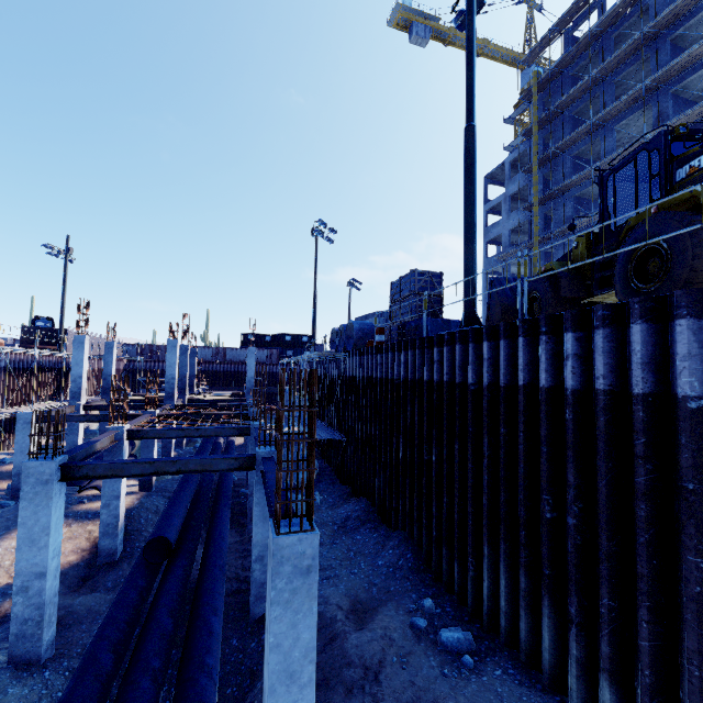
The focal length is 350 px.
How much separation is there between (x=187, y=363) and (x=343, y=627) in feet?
78.2

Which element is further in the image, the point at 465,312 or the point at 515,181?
the point at 515,181

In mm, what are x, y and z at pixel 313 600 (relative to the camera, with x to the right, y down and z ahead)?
(-498, 3268, 4617)

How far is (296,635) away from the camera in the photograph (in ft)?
14.9

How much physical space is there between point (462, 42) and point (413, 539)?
6689 cm

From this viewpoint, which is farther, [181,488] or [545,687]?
[181,488]

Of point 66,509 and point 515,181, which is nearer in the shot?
point 66,509

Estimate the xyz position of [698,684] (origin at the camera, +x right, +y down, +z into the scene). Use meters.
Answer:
(3.80, 3.66, 3.86)

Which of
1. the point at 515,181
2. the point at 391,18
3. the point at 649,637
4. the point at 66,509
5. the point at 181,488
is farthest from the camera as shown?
the point at 391,18

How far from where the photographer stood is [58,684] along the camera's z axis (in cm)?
744

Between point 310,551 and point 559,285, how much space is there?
906 centimetres

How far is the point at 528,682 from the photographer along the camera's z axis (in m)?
5.78

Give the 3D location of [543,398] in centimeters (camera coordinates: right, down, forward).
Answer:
(325, 79, 597)

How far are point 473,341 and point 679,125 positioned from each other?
5.96 m

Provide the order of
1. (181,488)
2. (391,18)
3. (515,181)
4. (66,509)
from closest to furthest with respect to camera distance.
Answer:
(181,488)
(66,509)
(515,181)
(391,18)

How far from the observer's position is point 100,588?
1113 cm

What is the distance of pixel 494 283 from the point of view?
13320 mm

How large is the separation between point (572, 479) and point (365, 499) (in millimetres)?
9798

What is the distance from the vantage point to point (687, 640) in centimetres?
396

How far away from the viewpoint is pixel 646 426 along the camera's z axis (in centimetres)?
446

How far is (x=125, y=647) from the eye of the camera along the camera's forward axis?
6555mm

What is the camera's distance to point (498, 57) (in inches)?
2115

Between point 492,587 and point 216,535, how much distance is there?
771 centimetres
